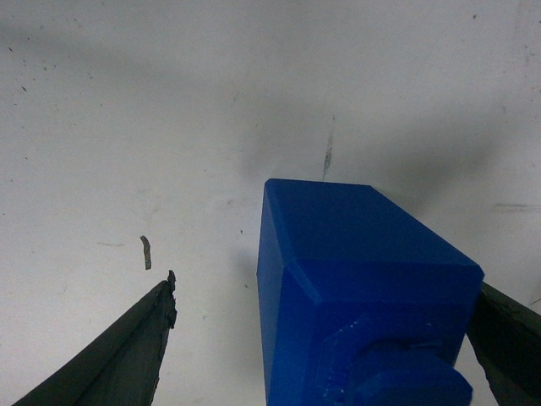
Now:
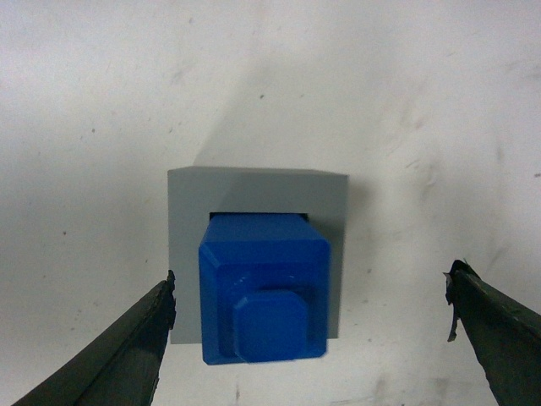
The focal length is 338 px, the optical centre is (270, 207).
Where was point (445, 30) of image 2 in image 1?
out of view
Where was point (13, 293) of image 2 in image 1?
out of view
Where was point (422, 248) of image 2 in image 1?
out of view
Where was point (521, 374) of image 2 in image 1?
on the gripper
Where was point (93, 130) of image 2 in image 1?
out of view
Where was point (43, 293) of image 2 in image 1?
out of view
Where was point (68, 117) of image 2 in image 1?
out of view
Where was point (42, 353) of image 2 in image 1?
out of view
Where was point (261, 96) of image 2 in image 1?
out of view
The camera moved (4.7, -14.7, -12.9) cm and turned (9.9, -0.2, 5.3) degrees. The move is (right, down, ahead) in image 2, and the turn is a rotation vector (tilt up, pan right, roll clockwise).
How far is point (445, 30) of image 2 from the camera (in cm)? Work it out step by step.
Same point in image 1: out of view, so can't triangulate
Estimated depth ≈ 24.7 cm
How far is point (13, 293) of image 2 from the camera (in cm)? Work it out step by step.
Same point in image 1: out of view, so can't triangulate
Estimated depth ≈ 22.9 cm
